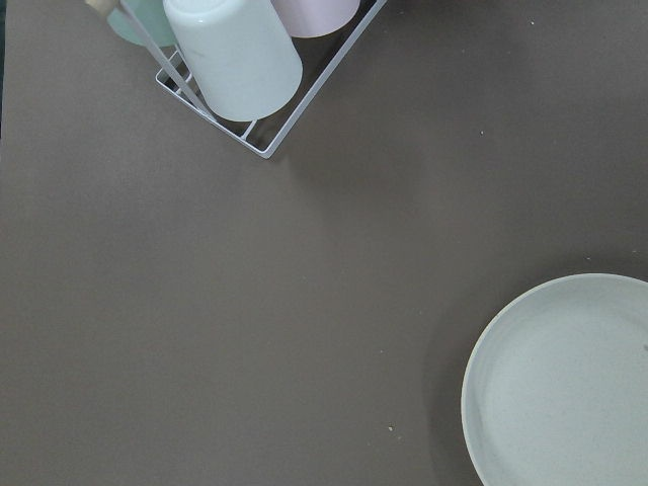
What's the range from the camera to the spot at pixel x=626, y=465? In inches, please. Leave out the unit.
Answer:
13.7
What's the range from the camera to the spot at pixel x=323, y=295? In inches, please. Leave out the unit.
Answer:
15.7
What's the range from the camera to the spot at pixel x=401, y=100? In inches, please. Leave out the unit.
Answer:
16.5
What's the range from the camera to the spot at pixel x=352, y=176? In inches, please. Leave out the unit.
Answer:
16.3
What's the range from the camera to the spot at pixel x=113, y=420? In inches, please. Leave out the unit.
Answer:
15.8
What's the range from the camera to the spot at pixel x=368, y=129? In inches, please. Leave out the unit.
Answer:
16.5
